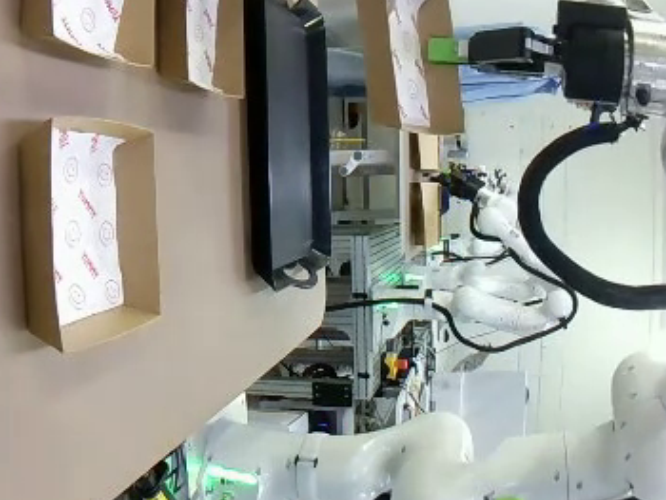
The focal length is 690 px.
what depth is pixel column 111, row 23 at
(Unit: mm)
485
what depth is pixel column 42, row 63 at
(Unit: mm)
415
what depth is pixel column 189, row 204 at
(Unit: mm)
633
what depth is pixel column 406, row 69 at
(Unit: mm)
550
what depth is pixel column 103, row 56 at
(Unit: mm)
464
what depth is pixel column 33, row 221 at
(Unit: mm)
396
